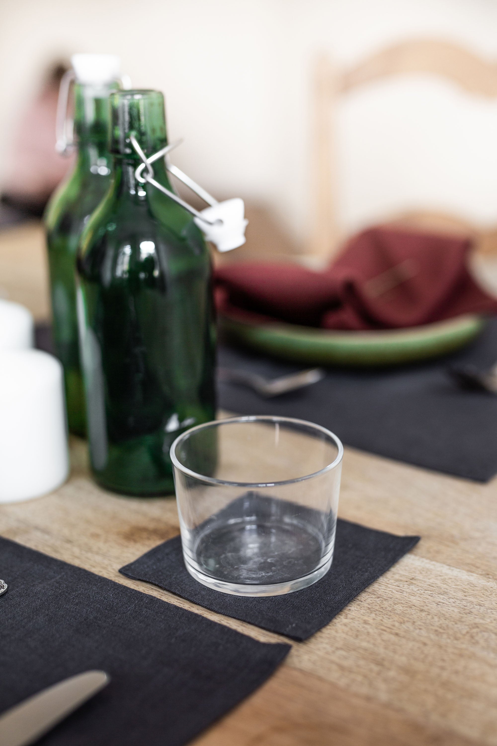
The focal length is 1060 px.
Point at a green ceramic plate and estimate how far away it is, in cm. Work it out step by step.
Location: (354, 342)
Opposite edges: (231, 337), (481, 328)
Span in pixels = sqrt((481 - 231)^2 + (337 - 328)^2) = 250 px
True span ≈ 19.2 cm
Distance = focal length * true span / span in pixels = 1060 * 19.2 / 250 = 81.4 cm
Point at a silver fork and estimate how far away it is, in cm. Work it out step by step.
Location: (272, 383)
Opposite edges: (219, 378), (323, 377)
Span in pixels = sqrt((323 - 219)^2 + (378 - 377)^2) = 104 px
True span ≈ 7.9 cm
Distance = focal length * true span / span in pixels = 1060 * 7.9 / 104 = 80.5 cm
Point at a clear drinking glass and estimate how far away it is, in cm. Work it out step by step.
Location: (257, 503)
Opposite edges: (257, 418), (257, 595)
Span in pixels = 595 - 418 = 177 px
True span ≈ 9.4 cm
Distance = focal length * true span / span in pixels = 1060 * 9.4 / 177 = 56.3 cm
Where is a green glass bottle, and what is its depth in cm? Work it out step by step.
Location: (142, 314)
Opposite edges: (139, 90), (145, 493)
Span in pixels = sqrt((145 - 139)^2 + (493 - 90)^2) = 403 px
True span ≈ 22.8 cm
Distance = focal length * true span / span in pixels = 1060 * 22.8 / 403 = 60.0 cm
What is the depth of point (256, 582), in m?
0.530
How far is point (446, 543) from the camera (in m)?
0.575
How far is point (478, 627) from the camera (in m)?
0.505
